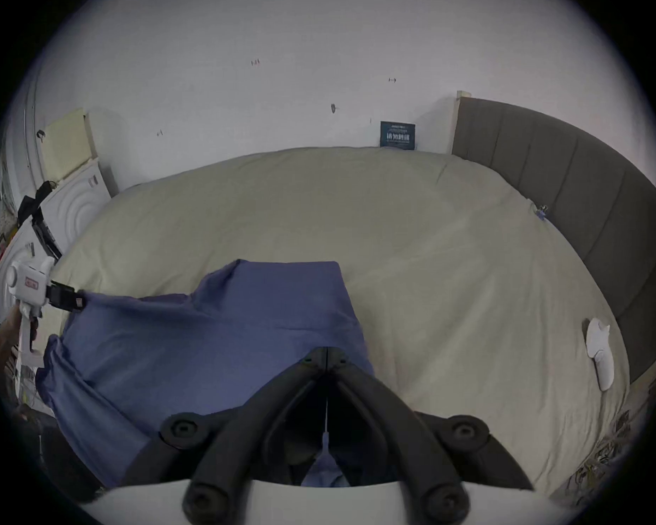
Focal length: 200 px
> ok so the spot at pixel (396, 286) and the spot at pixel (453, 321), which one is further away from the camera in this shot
The spot at pixel (396, 286).
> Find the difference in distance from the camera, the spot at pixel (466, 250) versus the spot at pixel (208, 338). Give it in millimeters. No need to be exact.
About 75 mm.
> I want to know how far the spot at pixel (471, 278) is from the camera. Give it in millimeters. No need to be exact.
About 225 mm.
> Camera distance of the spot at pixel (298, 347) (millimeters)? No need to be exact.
About 174 mm.
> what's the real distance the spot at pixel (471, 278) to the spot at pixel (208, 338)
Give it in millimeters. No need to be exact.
About 331 mm.
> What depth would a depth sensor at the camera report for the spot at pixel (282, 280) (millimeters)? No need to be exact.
About 219 mm.
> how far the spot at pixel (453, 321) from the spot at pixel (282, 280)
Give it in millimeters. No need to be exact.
About 198 mm.
